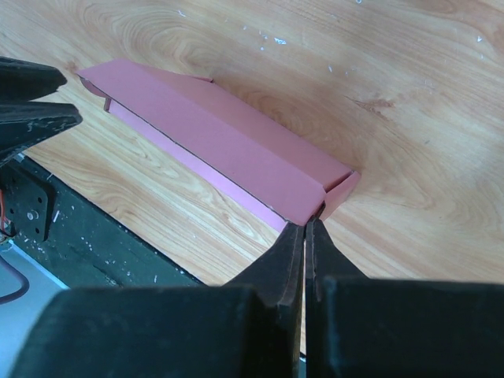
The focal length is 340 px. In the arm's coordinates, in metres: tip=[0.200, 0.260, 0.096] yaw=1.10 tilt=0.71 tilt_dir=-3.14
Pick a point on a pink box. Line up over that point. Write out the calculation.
Pink box: pixel (257, 161)
Going straight down, the gripper lands at: (343, 183)
Error right in the picture ≈ -0.018 m
Error up in the picture ≈ 0.028 m
Picture right, in the arm's axes = (cos(yaw), sin(yaw)) = (cos(1.10), sin(1.10)) = (0.454, 0.891)
Picture up, in the arm's axes = (-sin(yaw), cos(yaw)) = (-0.891, 0.454)
Move = error right × picture right + error up × picture up = -0.018 × (0.454, 0.891) + 0.028 × (-0.891, 0.454) = (-0.033, -0.003) m
Target = tip + move = (0.200, 0.260) + (-0.033, -0.003) = (0.167, 0.257) m
Distance to move = √((-0.033)² + (-0.003)²) = 0.033 m
Lined up already (within 0.02 m)? 0.033 ≥ 0.02, so no
